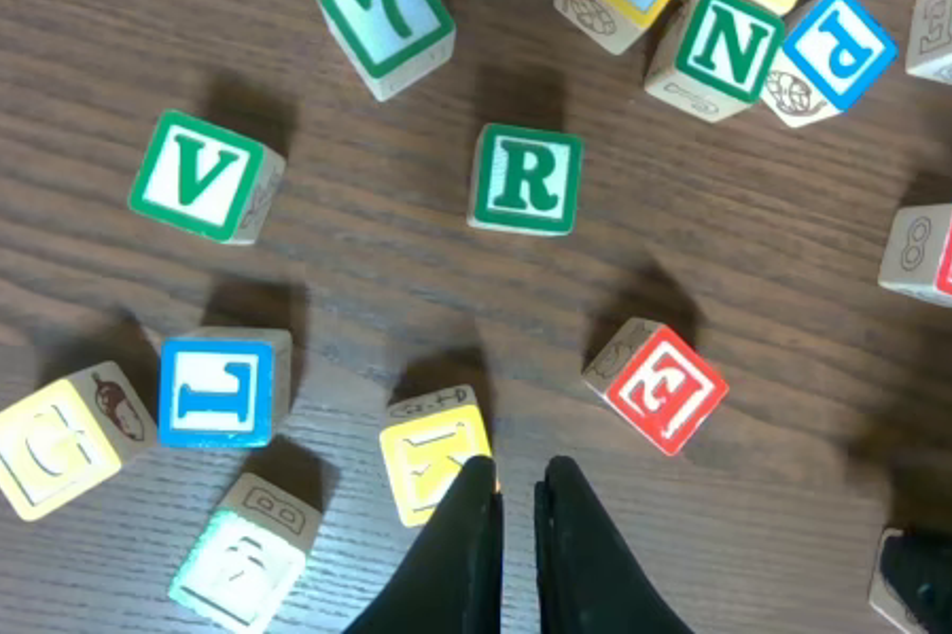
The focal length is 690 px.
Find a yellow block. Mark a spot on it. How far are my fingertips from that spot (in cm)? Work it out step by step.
Where the fingertips would meet: pixel (506, 496), depth ~ 9.5 cm
Yellow block: pixel (435, 454), depth ~ 20.1 cm
Ahead = object depth - fingertip depth = 20.1 - 9.5 = 10.6 cm
Right of the fingertips ~ -2.2 cm
Down from the fingertips ~ 2.5 cm
Total distance = sqrt(ahead**2 + right**2 + down**2) = sqrt(10.6**2 + (-2.2)**2 + 2.5**2) = 11.1 cm
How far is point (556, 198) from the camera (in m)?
0.205
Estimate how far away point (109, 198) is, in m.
0.217
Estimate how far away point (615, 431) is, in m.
0.239
